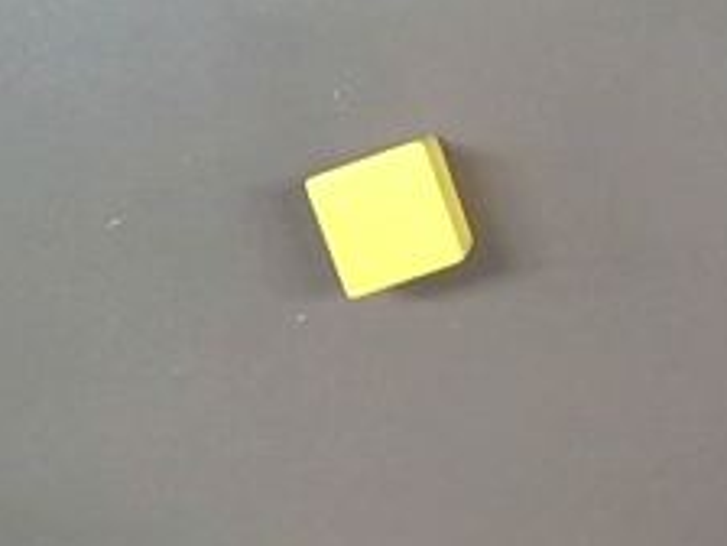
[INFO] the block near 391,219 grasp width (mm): 56
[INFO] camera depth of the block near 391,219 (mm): 477
